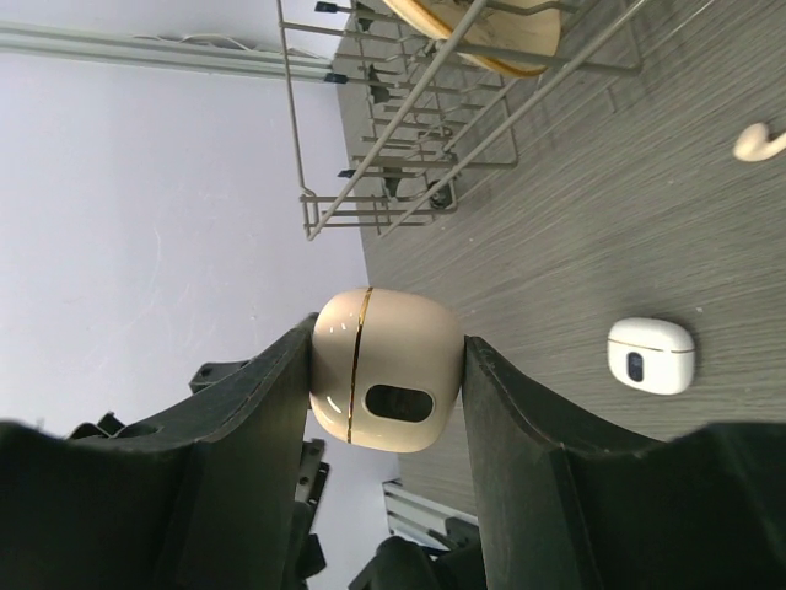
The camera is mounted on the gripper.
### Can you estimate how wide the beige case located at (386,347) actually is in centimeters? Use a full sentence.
The real width of the beige case located at (386,347) is roughly 4.2 centimetres.

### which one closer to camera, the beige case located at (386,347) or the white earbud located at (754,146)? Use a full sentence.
Between the beige case located at (386,347) and the white earbud located at (754,146), the one closer to the camera is the beige case.

